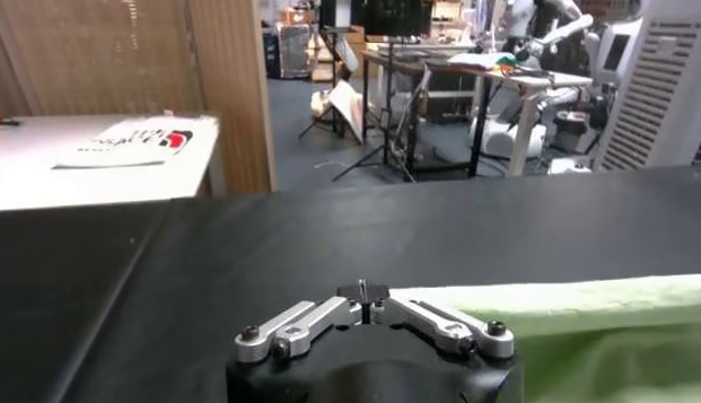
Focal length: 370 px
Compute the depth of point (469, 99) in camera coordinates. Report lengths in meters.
3.863
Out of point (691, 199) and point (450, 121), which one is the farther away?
point (450, 121)
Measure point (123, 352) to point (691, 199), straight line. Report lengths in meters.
0.808
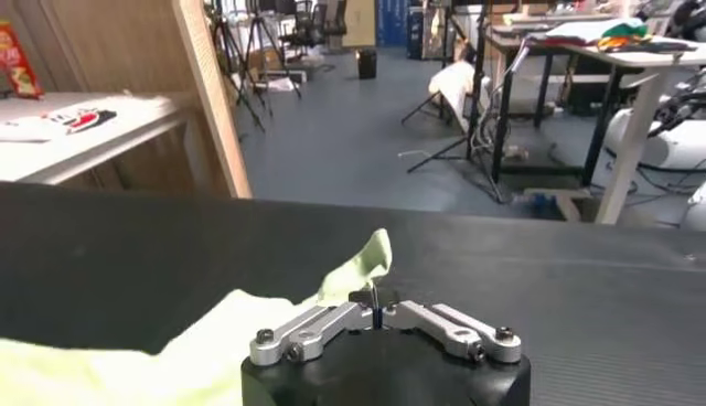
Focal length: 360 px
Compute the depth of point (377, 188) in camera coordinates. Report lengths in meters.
2.170
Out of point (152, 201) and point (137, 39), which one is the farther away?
point (137, 39)
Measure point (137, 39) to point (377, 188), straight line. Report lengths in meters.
1.370
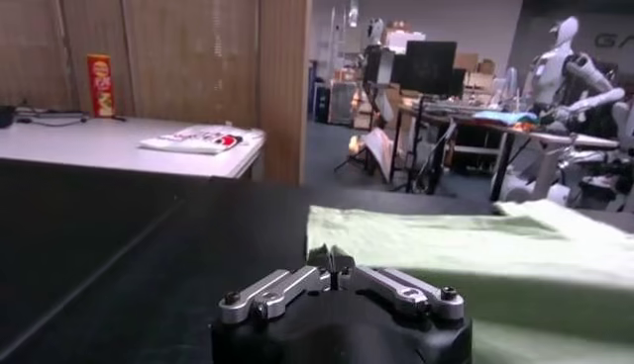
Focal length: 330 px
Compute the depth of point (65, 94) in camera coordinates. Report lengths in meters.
1.385
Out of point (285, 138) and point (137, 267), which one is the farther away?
point (285, 138)
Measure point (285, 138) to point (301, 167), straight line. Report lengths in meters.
0.125
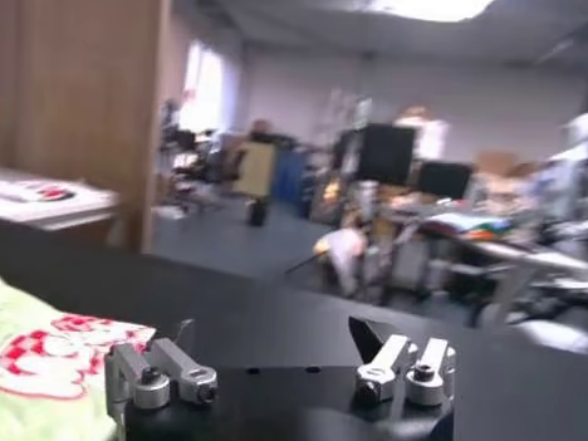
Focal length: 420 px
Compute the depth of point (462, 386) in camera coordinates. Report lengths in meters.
0.443
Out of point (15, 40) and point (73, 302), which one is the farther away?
point (15, 40)
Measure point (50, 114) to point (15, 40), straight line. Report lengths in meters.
0.314
